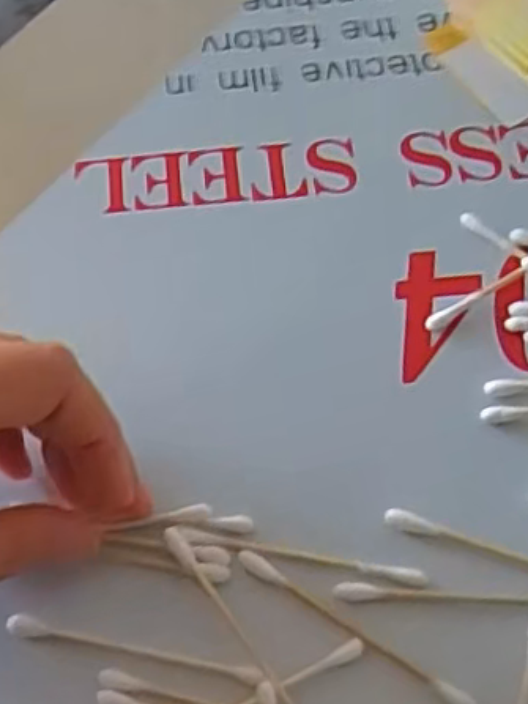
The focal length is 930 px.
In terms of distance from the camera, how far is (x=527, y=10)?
1.035ft

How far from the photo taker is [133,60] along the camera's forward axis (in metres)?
0.365

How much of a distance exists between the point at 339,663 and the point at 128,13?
0.830 feet

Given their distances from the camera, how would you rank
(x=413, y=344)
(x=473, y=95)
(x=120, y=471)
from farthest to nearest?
(x=473, y=95), (x=413, y=344), (x=120, y=471)

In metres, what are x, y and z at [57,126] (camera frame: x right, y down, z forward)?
(-0.081, -0.088, 0.358)

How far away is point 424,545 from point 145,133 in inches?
6.64

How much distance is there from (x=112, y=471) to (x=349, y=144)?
5.79 inches

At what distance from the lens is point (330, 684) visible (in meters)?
0.250

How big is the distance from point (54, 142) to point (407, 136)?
0.136 meters

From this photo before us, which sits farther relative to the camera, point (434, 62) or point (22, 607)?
point (434, 62)

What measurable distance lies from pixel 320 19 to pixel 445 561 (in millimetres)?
201

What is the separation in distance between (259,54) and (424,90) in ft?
0.202

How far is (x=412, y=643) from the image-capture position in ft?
0.836

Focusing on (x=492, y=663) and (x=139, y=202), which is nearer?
(x=492, y=663)

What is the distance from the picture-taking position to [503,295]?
0.964 feet

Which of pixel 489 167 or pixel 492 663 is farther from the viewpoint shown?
pixel 489 167

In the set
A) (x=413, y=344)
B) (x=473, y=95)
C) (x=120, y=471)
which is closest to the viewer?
(x=120, y=471)

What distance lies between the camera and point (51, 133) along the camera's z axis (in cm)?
35.6

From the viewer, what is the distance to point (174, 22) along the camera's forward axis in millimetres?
367

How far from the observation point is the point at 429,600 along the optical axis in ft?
0.851

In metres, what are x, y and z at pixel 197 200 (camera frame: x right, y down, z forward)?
(-0.023, -0.052, 0.315)

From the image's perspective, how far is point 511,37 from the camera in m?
0.322

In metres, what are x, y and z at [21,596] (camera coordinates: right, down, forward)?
(-0.068, 0.068, 0.262)
